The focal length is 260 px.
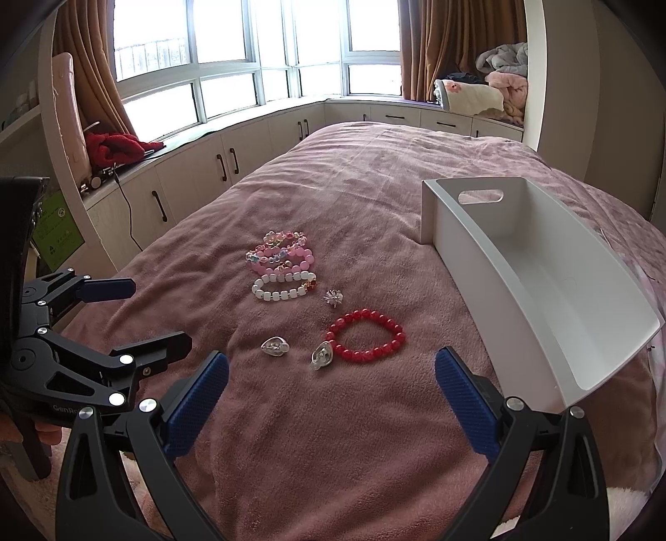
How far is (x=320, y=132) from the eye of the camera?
78.8 centimetres

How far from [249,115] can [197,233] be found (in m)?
1.22

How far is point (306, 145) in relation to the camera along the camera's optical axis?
70.6 cm

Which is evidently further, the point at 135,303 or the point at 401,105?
the point at 401,105

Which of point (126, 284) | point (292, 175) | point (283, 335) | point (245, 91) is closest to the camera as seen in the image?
point (126, 284)

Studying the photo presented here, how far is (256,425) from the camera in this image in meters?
0.18

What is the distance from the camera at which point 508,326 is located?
16.5 centimetres

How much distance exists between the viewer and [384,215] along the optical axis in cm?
38.6

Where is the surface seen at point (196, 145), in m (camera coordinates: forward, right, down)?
(0.806, -0.537, -0.518)

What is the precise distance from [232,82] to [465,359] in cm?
221.3

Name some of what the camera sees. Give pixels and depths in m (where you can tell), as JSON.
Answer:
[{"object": "long white plastic bin", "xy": [542, 266], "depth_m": 0.271}, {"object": "pastel mixed-bead bracelet", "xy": [284, 239]}, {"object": "pink round-bead bracelet", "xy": [290, 260]}, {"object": "small silver flower-shaped brooch", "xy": [334, 296], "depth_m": 0.279}, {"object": "silver teardrop-shaped charm", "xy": [322, 355], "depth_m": 0.229}, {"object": "white square-bead bracelet", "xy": [282, 288]}]

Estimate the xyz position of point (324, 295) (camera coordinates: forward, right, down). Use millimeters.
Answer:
(289, -10, 21)

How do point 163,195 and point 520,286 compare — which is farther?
point 163,195

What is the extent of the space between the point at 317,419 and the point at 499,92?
1906 mm

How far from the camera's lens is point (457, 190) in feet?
0.97

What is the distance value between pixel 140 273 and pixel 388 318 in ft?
1.21

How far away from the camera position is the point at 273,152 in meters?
1.27

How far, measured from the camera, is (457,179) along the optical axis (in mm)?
288
